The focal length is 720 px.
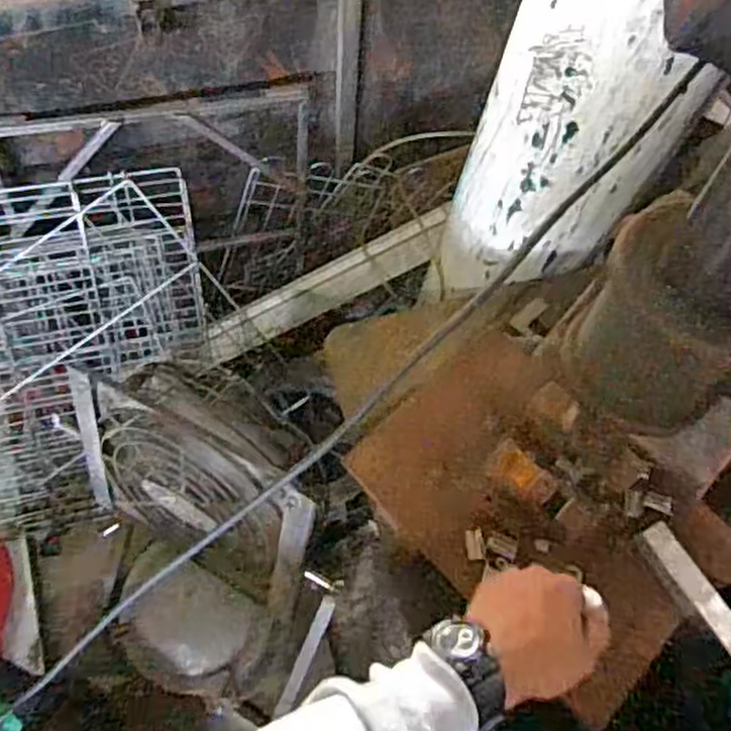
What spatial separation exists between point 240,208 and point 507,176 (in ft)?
1.603

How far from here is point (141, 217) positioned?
102.8cm

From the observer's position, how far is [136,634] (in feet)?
3.611

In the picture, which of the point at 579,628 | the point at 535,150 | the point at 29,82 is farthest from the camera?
the point at 29,82

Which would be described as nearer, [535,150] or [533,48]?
[533,48]

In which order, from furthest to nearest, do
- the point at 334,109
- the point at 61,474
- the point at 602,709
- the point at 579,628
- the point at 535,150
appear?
the point at 61,474 → the point at 334,109 → the point at 535,150 → the point at 602,709 → the point at 579,628

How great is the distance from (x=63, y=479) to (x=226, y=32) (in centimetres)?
79.6

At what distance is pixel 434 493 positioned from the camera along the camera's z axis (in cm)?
73.6

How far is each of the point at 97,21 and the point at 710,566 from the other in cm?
92.3

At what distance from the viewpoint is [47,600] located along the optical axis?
123.1 centimetres

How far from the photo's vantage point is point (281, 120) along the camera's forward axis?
3.485 feet

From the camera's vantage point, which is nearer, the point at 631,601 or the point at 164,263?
the point at 631,601

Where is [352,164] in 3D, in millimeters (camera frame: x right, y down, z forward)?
(-22, -333, 1145)

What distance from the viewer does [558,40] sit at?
2.209 feet

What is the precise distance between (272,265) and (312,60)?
0.423 m

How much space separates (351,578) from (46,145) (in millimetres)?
844

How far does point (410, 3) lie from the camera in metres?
0.967

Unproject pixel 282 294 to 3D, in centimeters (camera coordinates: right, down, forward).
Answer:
(-15.1, -13.3, 128.0)

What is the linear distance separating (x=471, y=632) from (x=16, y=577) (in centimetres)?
95.7

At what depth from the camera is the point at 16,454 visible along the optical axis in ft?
3.978

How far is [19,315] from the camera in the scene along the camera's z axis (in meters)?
1.063

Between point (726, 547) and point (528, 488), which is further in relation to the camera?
point (726, 547)

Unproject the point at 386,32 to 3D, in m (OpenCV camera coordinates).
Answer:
(0.030, -0.488, 0.996)
